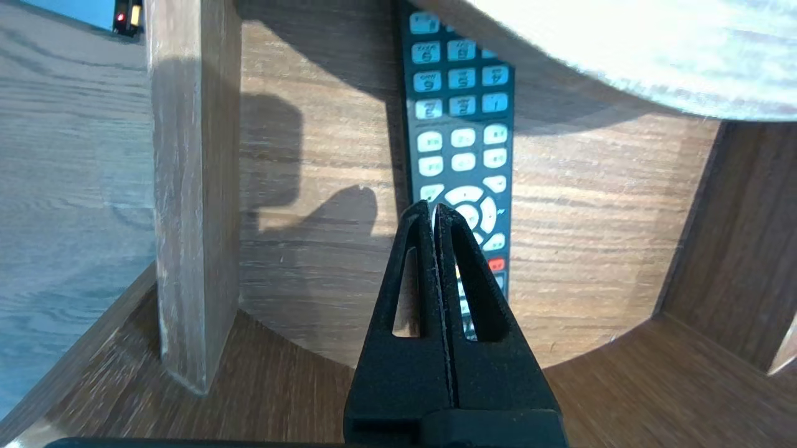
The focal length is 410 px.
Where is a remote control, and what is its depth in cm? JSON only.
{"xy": [457, 89], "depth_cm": 16.7}
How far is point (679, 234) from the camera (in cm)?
23.5
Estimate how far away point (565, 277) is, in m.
0.230
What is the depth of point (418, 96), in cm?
16.4
